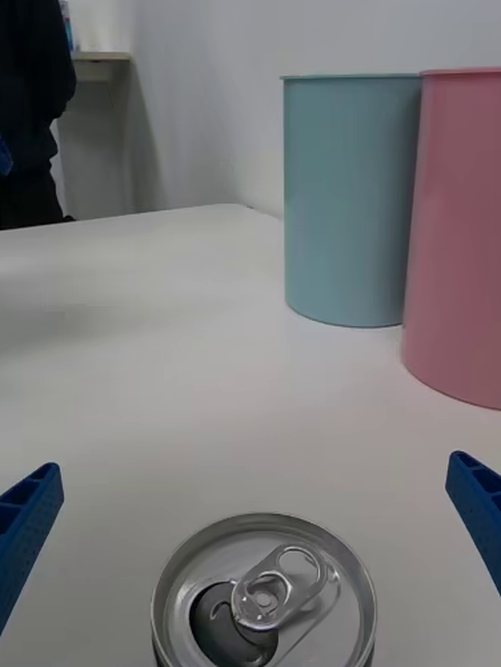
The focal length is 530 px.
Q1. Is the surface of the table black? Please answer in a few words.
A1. No, it is white.

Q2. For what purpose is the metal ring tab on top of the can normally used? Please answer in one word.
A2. Opening

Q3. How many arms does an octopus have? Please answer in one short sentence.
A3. An octopus has eight arms.

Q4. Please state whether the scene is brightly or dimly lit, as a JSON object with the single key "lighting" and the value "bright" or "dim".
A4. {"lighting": "bright"}

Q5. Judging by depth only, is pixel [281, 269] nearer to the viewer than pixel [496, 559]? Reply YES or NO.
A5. NO.

